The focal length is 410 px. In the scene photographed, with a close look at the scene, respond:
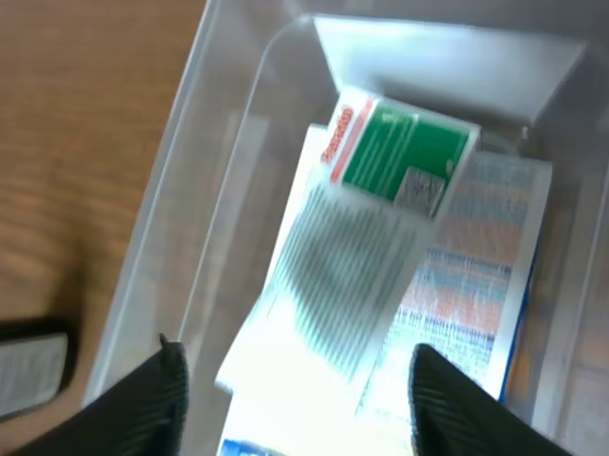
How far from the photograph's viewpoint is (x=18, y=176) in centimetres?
26.7

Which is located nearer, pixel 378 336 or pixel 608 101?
pixel 378 336

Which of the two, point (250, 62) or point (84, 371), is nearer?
point (250, 62)

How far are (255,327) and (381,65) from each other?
112 mm

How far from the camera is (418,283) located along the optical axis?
0.523 ft

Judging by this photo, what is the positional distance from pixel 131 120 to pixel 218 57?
136 mm

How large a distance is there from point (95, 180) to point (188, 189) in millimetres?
150

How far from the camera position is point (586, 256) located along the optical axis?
17.6cm

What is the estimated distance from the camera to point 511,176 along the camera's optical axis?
0.156m

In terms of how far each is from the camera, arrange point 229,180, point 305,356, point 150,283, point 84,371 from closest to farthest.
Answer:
1. point 150,283
2. point 305,356
3. point 229,180
4. point 84,371

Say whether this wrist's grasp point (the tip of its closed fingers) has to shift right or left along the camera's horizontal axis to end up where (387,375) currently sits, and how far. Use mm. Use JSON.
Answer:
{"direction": "right", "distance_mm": 34}

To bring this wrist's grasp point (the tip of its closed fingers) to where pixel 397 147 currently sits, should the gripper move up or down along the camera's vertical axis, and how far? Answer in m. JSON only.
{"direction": "up", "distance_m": 0.063}

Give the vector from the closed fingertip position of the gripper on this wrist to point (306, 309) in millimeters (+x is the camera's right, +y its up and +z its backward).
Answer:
(2, 5, -51)

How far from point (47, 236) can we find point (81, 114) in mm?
80

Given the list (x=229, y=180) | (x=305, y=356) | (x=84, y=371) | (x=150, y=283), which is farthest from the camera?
(x=84, y=371)

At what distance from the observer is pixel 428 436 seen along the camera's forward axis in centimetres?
8.5

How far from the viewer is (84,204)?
0.249 m

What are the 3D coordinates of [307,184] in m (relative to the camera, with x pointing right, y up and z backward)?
(0.001, 0.016, -0.152)

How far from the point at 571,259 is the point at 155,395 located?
0.175 metres

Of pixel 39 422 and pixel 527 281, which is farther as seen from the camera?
pixel 39 422

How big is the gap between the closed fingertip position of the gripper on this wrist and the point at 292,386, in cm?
5.7

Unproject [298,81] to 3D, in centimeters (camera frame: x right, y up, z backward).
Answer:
(-0.3, 6.4, -17.9)

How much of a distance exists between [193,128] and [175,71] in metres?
0.132

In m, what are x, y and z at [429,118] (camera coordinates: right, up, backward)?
(0.044, 0.038, -0.144)

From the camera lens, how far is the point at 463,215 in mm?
158

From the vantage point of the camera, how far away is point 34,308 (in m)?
0.249

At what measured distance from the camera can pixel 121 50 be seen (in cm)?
25.8
